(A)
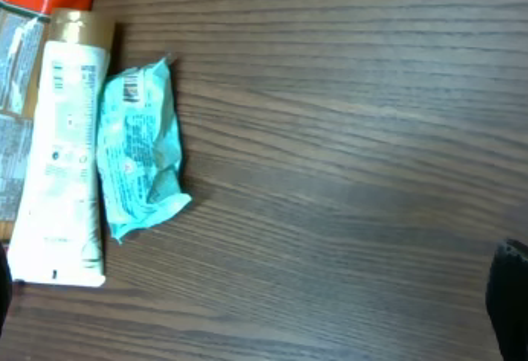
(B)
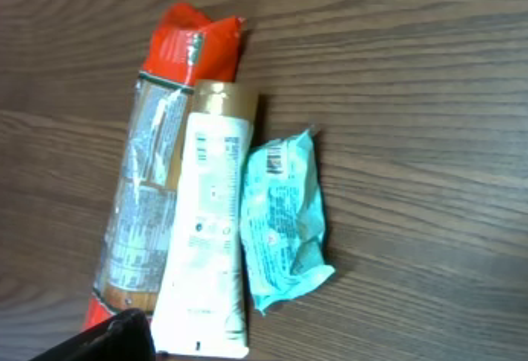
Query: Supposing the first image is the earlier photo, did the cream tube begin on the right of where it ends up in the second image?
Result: No
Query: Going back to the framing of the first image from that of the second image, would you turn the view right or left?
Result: Right
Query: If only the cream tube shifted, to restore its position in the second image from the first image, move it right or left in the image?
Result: Right
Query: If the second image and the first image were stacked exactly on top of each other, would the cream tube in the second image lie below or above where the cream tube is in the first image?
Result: Below
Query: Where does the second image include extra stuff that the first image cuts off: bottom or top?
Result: Top
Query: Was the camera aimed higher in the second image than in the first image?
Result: Yes
